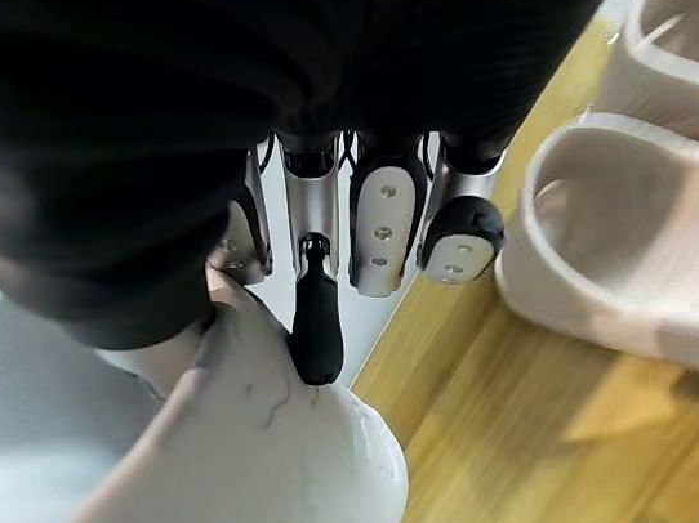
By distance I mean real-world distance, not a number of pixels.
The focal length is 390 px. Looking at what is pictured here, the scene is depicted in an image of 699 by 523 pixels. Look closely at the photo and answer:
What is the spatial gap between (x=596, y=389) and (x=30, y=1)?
23.1 centimetres

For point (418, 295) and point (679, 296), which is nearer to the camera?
point (679, 296)

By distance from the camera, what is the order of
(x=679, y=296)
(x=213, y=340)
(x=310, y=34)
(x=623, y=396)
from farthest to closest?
(x=623, y=396), (x=679, y=296), (x=213, y=340), (x=310, y=34)

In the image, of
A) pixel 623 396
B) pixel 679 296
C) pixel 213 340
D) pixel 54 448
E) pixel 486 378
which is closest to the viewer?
pixel 213 340

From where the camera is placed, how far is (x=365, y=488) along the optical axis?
10.3 centimetres

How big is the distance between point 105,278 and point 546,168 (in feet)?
0.671

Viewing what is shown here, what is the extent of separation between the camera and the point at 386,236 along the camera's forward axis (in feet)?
0.343

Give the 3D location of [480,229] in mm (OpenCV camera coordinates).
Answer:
(31, -7, 92)

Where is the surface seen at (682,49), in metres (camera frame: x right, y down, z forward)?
(0.157, -0.100, 0.187)

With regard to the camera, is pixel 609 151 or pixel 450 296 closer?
pixel 609 151

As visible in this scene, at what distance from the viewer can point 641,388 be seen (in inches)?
6.63

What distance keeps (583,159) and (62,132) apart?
8.32 inches

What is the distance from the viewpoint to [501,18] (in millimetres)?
53

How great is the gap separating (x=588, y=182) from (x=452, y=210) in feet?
0.454

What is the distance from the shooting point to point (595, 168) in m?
0.191

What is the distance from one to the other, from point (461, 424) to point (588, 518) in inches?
4.80

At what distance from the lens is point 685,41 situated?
187 mm

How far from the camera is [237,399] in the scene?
71 millimetres

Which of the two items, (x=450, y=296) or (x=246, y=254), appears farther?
(x=450, y=296)

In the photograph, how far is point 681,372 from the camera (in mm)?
155

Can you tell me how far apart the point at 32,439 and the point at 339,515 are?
0.081 meters

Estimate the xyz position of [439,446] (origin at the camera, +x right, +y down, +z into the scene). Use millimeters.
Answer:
(69, 142, 292)

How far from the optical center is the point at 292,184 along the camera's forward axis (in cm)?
10.0
